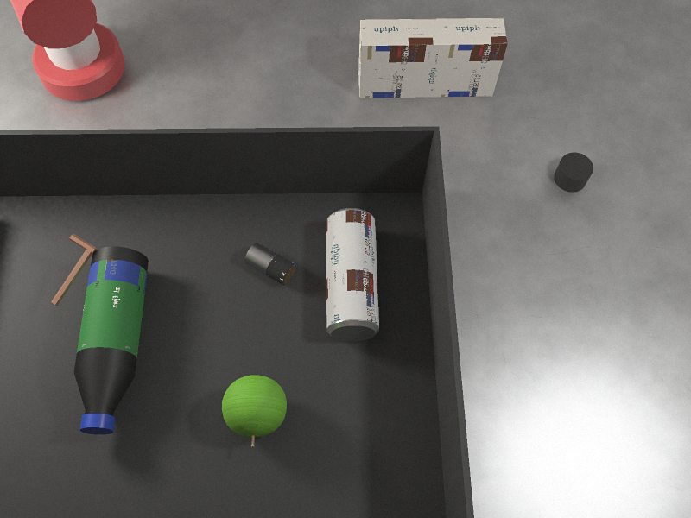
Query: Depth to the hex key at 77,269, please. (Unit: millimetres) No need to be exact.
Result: 737 mm
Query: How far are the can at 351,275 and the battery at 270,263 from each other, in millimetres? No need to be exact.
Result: 94 mm
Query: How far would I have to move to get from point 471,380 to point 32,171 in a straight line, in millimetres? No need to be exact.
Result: 519 mm
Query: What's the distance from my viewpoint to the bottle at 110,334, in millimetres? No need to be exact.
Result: 696 mm
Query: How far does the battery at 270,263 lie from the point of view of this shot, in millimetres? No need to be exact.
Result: 765 mm
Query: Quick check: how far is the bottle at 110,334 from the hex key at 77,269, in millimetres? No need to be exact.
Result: 88 mm
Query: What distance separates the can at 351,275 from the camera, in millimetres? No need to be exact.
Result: 728 mm
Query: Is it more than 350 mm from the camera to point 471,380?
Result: yes
